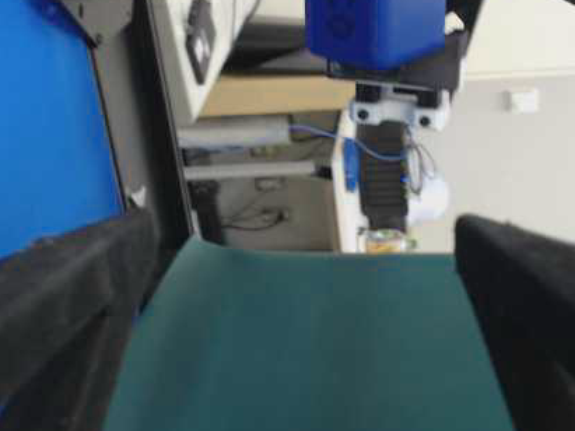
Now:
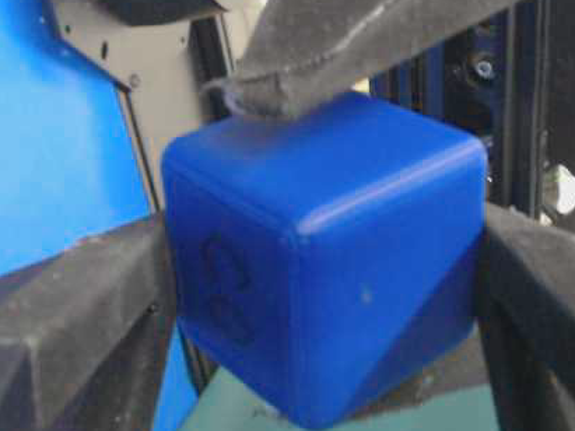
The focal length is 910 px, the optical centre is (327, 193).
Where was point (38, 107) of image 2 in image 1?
[35, 49]
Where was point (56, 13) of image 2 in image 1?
out of view
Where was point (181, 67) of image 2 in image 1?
[123, 39]
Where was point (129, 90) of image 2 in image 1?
[95, 46]
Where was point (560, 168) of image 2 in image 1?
[452, 14]
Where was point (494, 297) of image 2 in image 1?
on the gripper
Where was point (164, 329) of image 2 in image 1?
on the gripper
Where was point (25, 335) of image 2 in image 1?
on the gripper
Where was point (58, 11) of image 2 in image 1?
out of view
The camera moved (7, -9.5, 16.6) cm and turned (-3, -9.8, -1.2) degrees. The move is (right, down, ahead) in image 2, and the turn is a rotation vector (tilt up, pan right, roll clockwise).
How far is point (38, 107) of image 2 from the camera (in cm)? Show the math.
In image 1: (35, 49)
Lens distortion: small
Corrected for the turn = (35, 49) rotated by (3, 9.8, 1.2) degrees = (201, 2)
Parallax in x = 201 - 38 = 163 px
Pixels from centre = 201 - 327 = -126 px
Depth = (focal length × move right - pixels from centre × move ahead) / parallax = (910 × 7 - (-126) × 16.6) / 163 = (6370 - (-2091.6)) / 163 = 8461.6 / 163 = 51.9 cm
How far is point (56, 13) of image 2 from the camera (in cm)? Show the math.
In image 1: out of view, so can't triangulate
Depth by eye ≈ 51.1 cm
